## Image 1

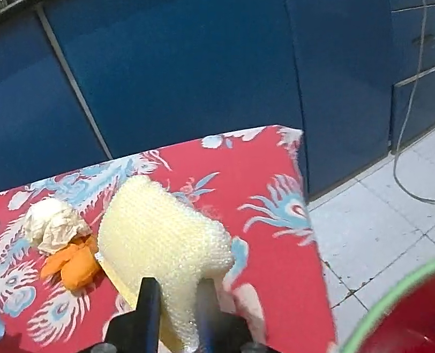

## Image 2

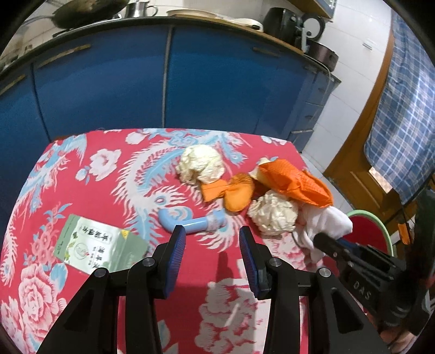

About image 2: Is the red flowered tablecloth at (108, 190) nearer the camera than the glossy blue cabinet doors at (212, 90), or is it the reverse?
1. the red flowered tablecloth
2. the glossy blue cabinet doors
1
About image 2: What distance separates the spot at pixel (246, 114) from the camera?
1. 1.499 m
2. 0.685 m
2
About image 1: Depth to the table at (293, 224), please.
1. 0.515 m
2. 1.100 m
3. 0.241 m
3
